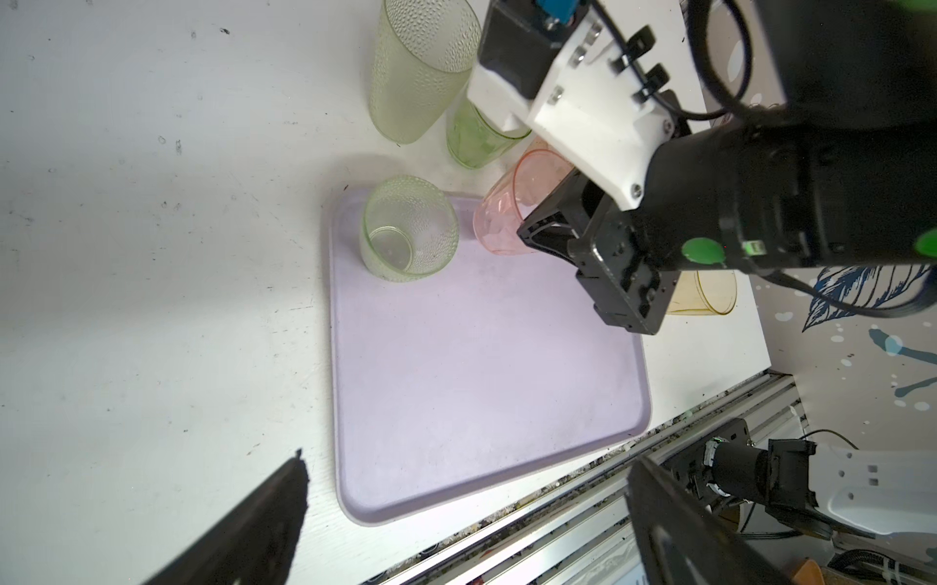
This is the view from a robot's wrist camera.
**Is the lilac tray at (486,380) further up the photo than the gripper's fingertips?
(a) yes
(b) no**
(a)

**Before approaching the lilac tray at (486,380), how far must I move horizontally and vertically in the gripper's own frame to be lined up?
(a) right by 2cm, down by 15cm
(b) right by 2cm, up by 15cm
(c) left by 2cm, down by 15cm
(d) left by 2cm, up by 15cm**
(a)

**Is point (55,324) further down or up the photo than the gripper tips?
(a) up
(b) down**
(a)

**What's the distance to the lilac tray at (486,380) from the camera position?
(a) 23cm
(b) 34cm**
(b)

